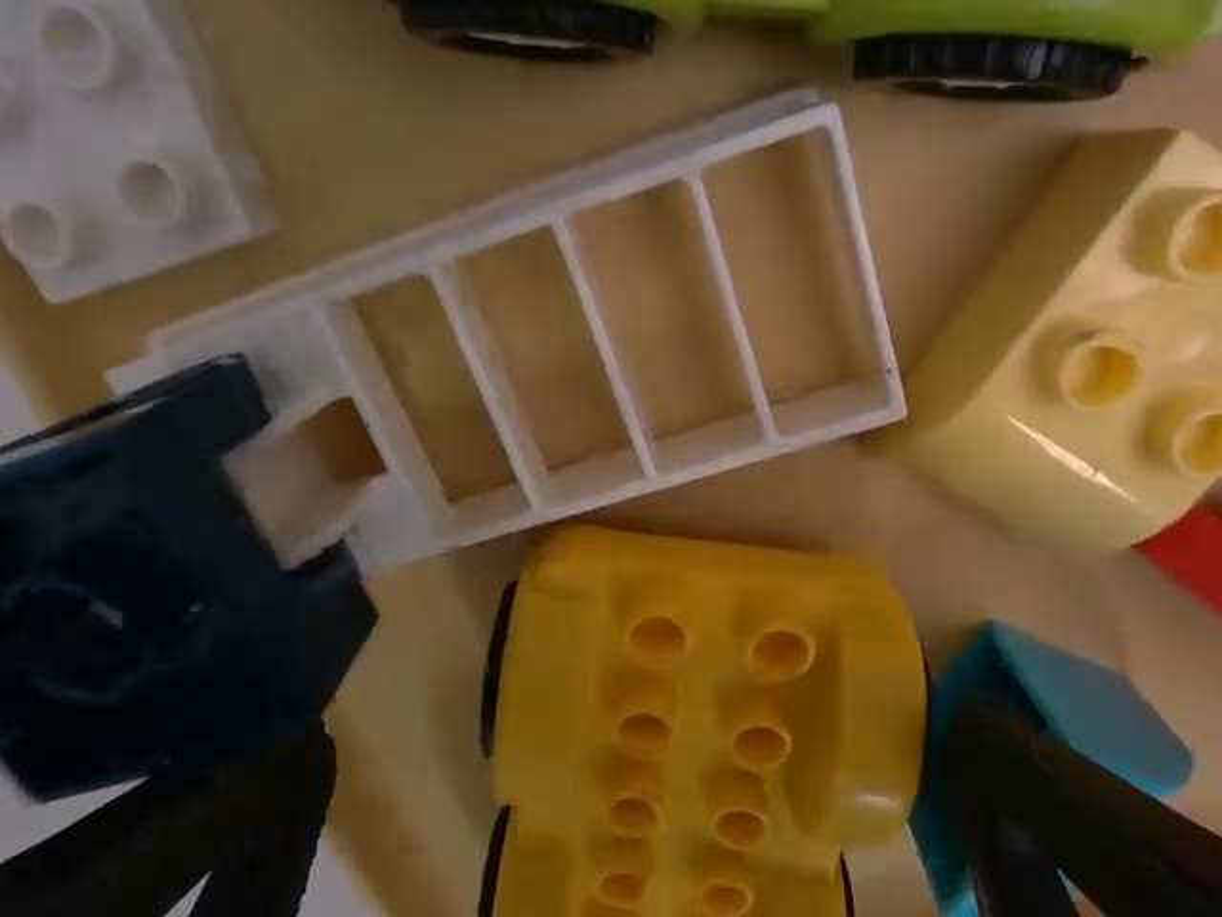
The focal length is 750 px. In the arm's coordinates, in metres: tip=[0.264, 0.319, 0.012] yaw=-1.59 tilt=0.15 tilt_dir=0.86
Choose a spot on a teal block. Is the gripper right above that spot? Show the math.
Teal block: at (1089, 707)
Spot straight below the gripper: (636, 706)
Offset right in the image ≈ 0.066 m
Offset up in the image ≈ -0.008 m
Image right, in the arm's axes = (cos(yaw), sin(yaw)) = (cos(-1.59), sin(-1.59)) = (-0.019, -1.000)
Image up, in the arm's axes = (-sin(yaw), cos(yaw)) = (1.000, -0.019)
Move = offset right · image right + offset up · image up = 0.066 · (-0.019, -1.000) + (-0.008) · (1.000, -0.019) = (-0.009, -0.066) m
New position = tip + move = (0.264, 0.319) + (-0.009, -0.066) = (0.255, 0.253) m
Distance to move = √((-0.009)² + (-0.066)²) = 0.067 m
Lined up (within 0.02 m)? 0.067 ≥ 0.02, so no
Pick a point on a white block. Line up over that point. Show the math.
White block: at (115, 115)
Spot straight below the gripper: (636, 706)
Offset right in the image ≈ -0.064 m
Offset up in the image ≈ 0.075 m
Image right, in the arm's axes = (cos(yaw), sin(yaw)) = (cos(-1.59), sin(-1.59)) = (-0.019, -1.000)
Image up, in the arm's axes = (-sin(yaw), cos(yaw)) = (1.000, -0.019)
Move = offset right · image right + offset up · image up = -0.064 · (-0.019, -1.000) + 0.075 · (1.000, -0.019) = (0.076, 0.063) m
New position = tip + move = (0.264, 0.319) + (0.076, 0.063) = (0.340, 0.382) m
Distance to move = √(0.076² + 0.063²) = 0.099 m
Lined up before moving (within 0.02 m)? 0.099 ≥ 0.02, so no
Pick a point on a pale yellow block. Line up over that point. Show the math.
Pale yellow block: at (1022, 363)
Spot straight below the gripper: (636, 706)
Offset right in the image ≈ 0.044 m
Offset up in the image ≈ 0.046 m
Image right, in the arm's axes = (cos(yaw), sin(yaw)) = (cos(-1.59), sin(-1.59)) = (-0.019, -1.000)
Image up, in the arm's axes = (-sin(yaw), cos(yaw)) = (1.000, -0.019)
Move = offset right · image right + offset up · image up = 0.044 · (-0.019, -1.000) + 0.046 · (1.000, -0.019) = (0.045, -0.045) m
New position = tip + move = (0.264, 0.319) + (0.045, -0.045) = (0.309, 0.274) m
Distance to move = √(0.045² + (-0.045)²) = 0.064 m
Lined up before moving (within 0.02 m)? 0.064 ≥ 0.02, so no
